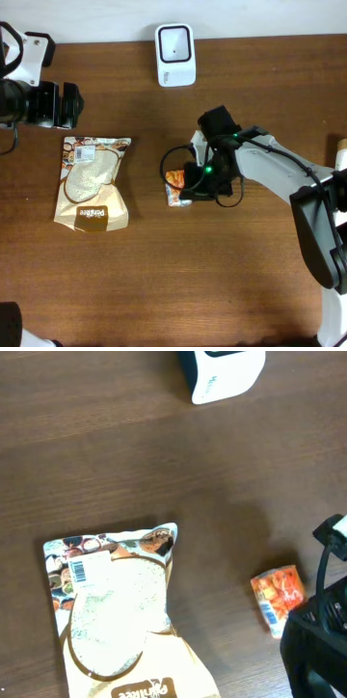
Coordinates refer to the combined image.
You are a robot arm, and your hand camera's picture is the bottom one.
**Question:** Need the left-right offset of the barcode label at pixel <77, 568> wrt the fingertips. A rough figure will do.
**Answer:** Just about 59 mm to the left.

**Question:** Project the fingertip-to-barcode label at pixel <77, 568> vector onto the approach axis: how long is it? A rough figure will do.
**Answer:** 228 mm or so.

